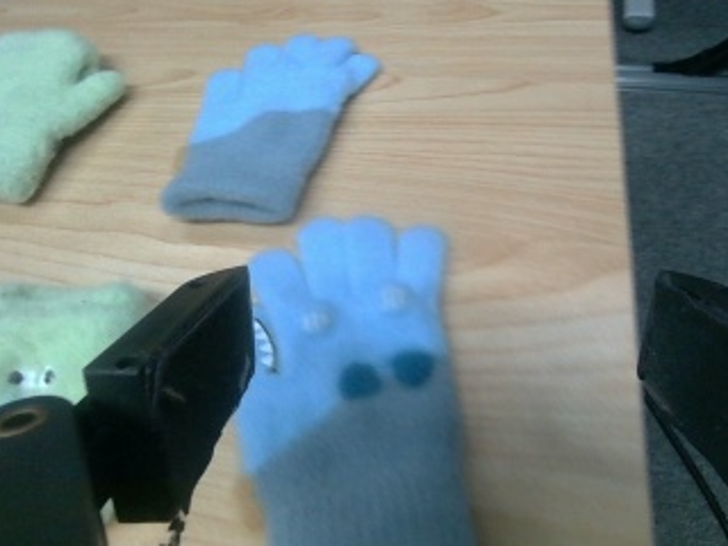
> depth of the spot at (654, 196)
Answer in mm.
863 millimetres
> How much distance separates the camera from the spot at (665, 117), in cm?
96.0 centimetres
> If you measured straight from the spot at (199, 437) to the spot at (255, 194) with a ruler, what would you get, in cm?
14.1 centimetres
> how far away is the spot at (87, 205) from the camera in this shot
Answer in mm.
238 millimetres
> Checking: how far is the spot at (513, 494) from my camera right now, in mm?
145 millimetres
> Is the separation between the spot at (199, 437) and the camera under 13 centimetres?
yes
